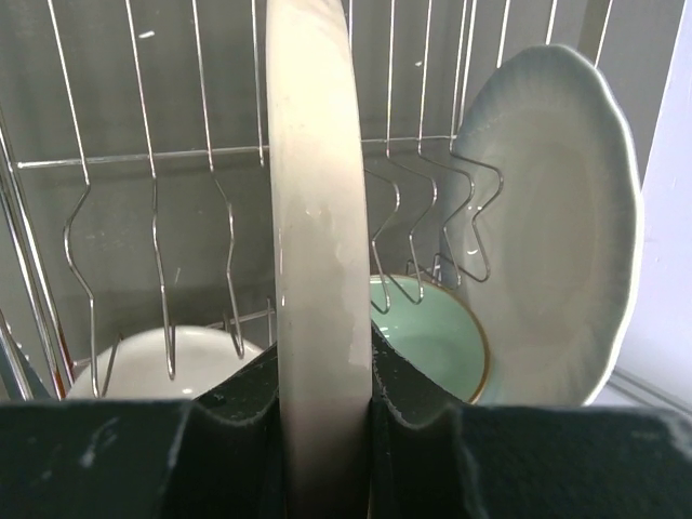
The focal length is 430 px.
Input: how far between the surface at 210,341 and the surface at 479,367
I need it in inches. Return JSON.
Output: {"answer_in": 6.6}
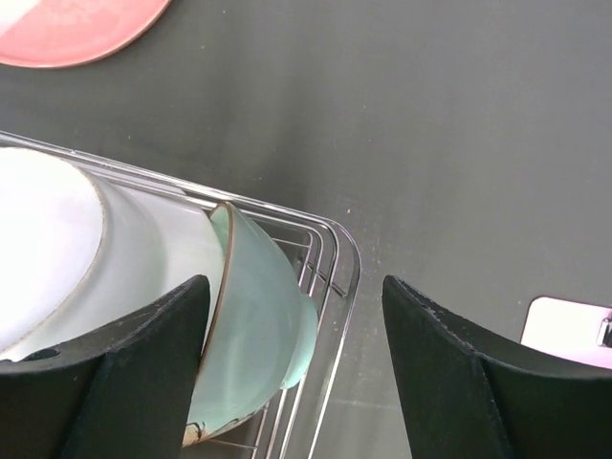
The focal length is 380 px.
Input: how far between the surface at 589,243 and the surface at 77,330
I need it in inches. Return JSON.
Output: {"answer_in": 13.0}
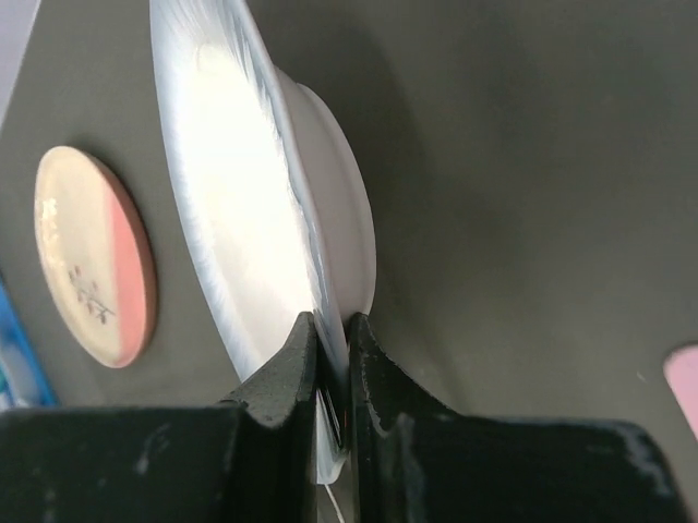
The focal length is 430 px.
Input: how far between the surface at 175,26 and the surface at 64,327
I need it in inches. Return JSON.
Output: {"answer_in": 17.2}
